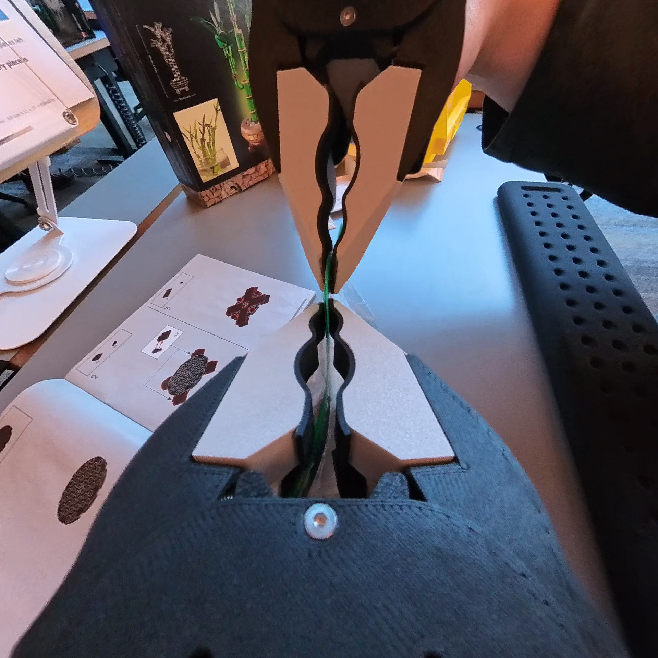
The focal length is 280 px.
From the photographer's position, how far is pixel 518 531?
0.171 feet

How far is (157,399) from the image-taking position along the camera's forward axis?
0.250 m

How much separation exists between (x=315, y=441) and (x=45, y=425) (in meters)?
0.229

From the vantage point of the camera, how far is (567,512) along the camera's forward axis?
188 mm

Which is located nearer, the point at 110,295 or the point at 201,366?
the point at 201,366

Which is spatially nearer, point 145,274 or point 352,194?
point 352,194

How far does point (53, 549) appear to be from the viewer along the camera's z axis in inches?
7.43

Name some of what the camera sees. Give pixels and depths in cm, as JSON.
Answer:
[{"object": "grey table", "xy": [434, 270], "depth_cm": 32.8}, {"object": "white stand", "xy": [53, 249], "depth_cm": 37.2}, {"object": "open instruction booklet", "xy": [199, 338], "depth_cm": 28.8}]

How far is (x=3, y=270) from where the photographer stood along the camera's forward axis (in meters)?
0.358

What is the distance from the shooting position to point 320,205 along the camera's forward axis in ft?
0.447

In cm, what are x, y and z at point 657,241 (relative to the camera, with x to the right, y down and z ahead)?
(160.9, -42.9, 135.2)

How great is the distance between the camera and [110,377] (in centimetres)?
26.6

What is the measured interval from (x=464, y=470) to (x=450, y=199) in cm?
44.3

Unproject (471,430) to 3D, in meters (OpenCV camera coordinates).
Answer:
(0.036, 0.026, 0.070)

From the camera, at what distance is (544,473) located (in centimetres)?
20.2

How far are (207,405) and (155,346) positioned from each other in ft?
0.829

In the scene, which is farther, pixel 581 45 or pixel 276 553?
pixel 581 45

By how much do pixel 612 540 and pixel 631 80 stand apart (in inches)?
10.90
